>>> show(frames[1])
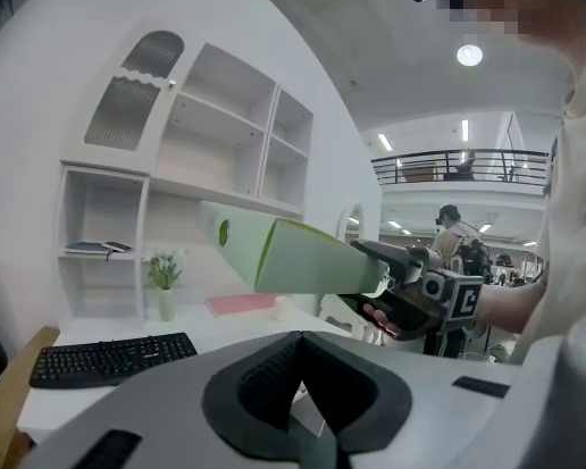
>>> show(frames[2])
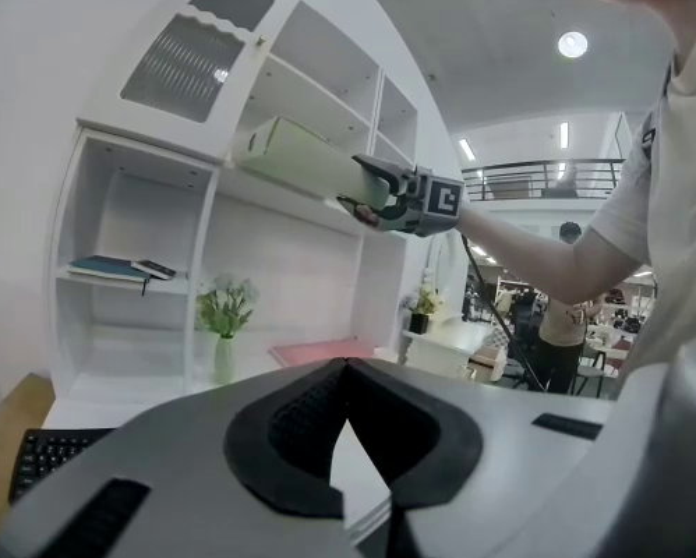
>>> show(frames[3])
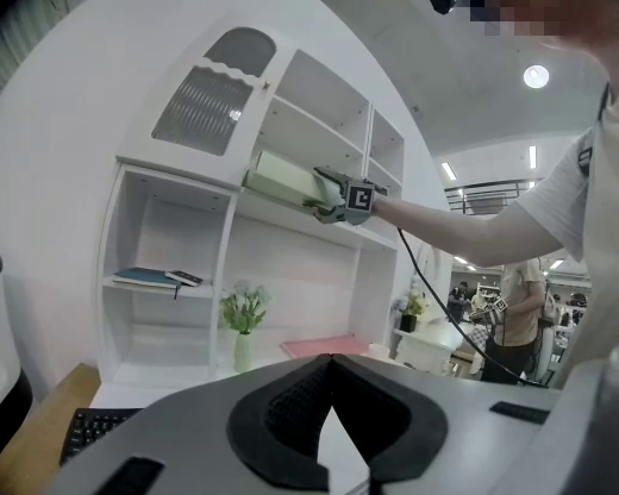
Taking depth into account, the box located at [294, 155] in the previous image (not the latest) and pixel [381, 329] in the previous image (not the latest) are 0.78m apart.
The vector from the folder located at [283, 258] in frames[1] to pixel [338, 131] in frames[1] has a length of 1.80m.
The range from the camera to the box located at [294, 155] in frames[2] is 0.24m.
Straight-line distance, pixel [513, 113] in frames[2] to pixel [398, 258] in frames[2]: 5.04m.
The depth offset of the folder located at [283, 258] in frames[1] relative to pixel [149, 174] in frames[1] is -0.30m.
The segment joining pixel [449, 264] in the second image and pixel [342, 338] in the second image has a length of 1.30m.
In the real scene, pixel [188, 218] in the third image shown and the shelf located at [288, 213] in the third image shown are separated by 0.33m, point to point.
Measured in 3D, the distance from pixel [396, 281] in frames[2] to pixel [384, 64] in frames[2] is 1.29m.
